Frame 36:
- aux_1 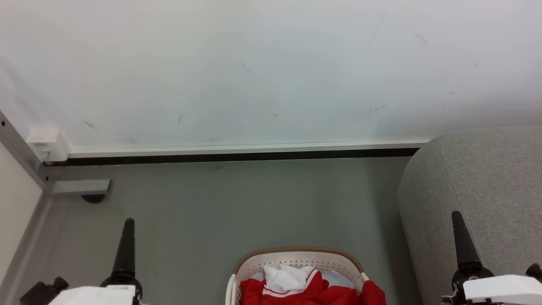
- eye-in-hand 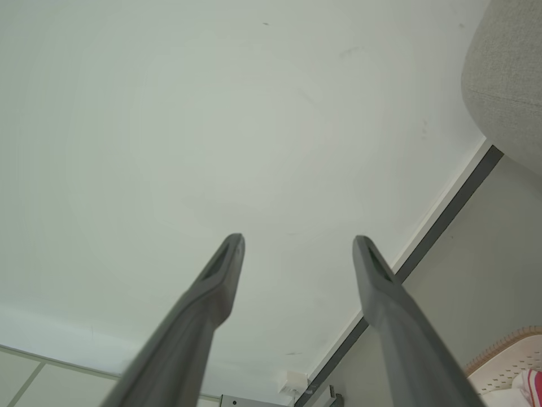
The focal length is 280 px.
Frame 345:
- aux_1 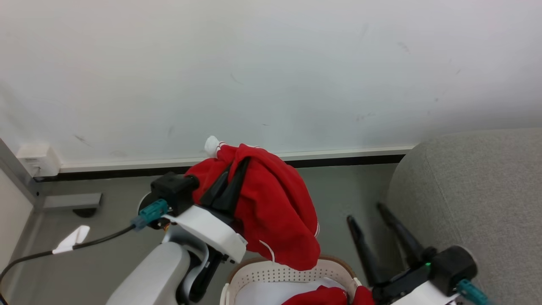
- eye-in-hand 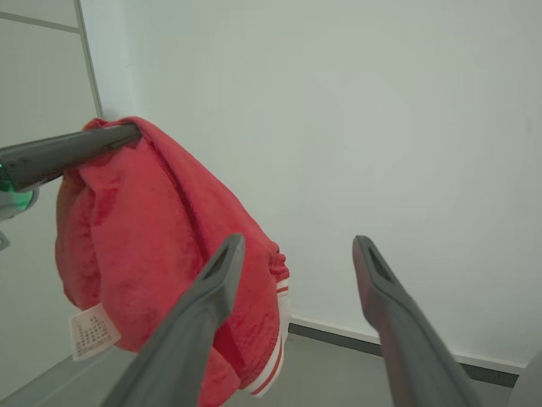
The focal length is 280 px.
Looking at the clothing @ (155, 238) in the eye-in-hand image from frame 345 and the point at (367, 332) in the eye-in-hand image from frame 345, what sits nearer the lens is the clothing @ (155, 238) in the eye-in-hand image from frame 345.
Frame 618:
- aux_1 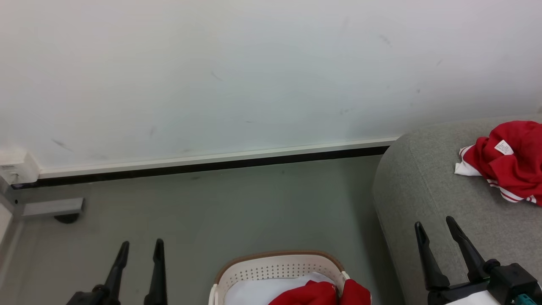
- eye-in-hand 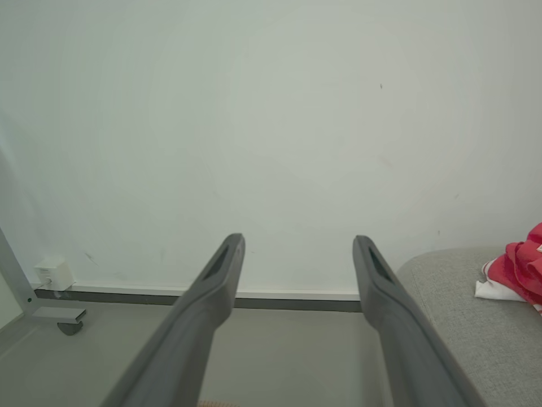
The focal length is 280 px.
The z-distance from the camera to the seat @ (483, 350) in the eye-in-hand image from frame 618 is 9.4 inches.
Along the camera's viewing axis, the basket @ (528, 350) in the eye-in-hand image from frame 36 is 12.1 inches out.
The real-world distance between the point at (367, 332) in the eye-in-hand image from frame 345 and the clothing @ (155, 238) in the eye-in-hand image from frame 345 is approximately 27.6 inches.
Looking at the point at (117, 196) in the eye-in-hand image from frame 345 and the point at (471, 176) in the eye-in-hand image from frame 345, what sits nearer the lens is the point at (117, 196) in the eye-in-hand image from frame 345.
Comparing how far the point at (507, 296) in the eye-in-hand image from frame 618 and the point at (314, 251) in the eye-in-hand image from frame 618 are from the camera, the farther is the point at (314, 251) in the eye-in-hand image from frame 618.
